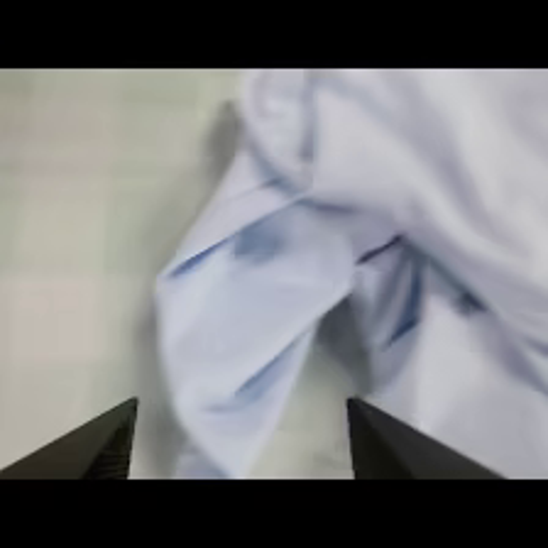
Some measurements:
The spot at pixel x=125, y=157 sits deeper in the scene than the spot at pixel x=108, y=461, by 12.6 centimetres.
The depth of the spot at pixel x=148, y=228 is 29.1 centimetres.
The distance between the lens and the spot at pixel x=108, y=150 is 28.8 centimetres.
